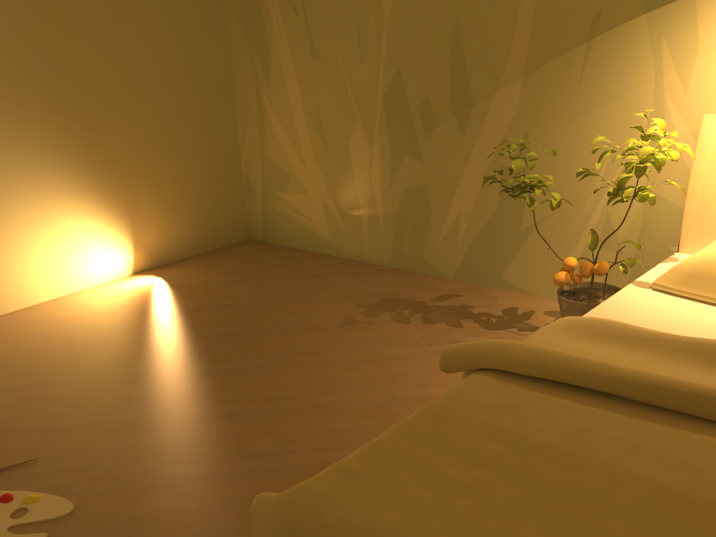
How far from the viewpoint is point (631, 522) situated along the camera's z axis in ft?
4.37

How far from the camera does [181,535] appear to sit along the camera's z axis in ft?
6.74

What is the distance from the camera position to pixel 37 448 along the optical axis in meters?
2.55

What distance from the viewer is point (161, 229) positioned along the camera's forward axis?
450 centimetres

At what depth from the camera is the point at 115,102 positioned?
4156mm

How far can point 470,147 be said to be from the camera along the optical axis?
3711mm

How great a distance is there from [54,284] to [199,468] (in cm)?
208

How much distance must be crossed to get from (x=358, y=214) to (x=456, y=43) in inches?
44.6

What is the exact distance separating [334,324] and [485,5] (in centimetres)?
160

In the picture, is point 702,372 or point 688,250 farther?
point 688,250

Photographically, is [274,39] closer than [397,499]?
No

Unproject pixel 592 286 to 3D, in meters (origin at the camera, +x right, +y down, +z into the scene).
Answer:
(0.95, 0.07, 3.08)

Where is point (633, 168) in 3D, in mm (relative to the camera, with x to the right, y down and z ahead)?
(1005, -363, 2782)

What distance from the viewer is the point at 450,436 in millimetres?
1647

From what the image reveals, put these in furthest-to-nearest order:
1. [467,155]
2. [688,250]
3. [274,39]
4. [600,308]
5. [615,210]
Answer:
[274,39] > [467,155] > [615,210] > [688,250] > [600,308]

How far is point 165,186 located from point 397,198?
140 cm

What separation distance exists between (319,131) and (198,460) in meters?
2.39

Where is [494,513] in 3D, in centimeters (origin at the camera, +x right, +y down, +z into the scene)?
(25, 45, 138)

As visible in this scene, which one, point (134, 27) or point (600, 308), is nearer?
point (600, 308)

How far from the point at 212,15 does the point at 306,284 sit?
5.76 ft

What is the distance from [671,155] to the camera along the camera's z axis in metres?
2.63

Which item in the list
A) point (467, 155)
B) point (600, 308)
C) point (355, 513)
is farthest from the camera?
point (467, 155)

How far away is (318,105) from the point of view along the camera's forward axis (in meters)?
4.31
